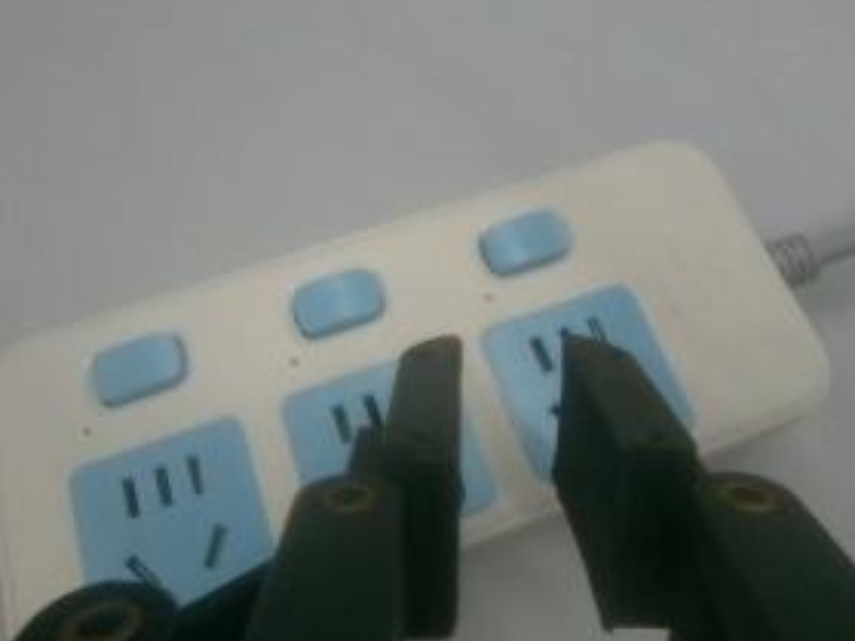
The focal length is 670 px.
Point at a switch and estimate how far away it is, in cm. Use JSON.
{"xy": [341, 305], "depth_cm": 14.0}
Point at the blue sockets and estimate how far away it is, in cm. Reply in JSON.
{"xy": [163, 489], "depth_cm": 12.7}
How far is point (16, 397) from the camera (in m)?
0.133
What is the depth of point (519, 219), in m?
0.146
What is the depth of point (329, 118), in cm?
19.4
